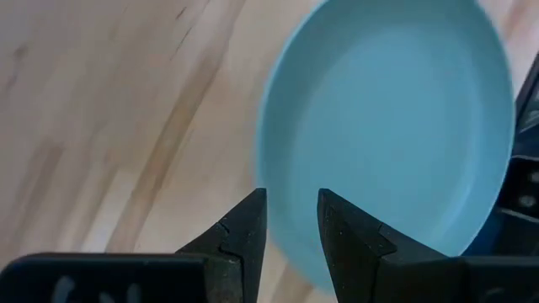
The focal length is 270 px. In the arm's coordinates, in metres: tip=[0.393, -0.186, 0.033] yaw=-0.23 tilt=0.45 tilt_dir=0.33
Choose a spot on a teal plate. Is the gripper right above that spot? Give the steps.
Teal plate: at (386, 130)
Where the gripper would land: (267, 184)
Gap right in the image ≈ 0.083 m
Gap up in the image ≈ 0.026 m
Image right, in the arm's axes = (cos(yaw), sin(yaw)) = (cos(-0.23), sin(-0.23)) = (0.974, -0.228)
Image up, in the arm's axes = (-sin(yaw), cos(yaw)) = (0.228, 0.974)
Move = gap right × image right + gap up × image up = 0.083 × (0.974, -0.228) + 0.026 × (0.228, 0.974) = (0.087, 0.006) m
Target = tip + move = (0.393, -0.186) + (0.087, 0.006) = (0.480, -0.180) m
Length of the move = √(0.087² + 0.006²) = 0.087 m
Lined up (within 0.02 m)? 0.087 ≥ 0.02, so no
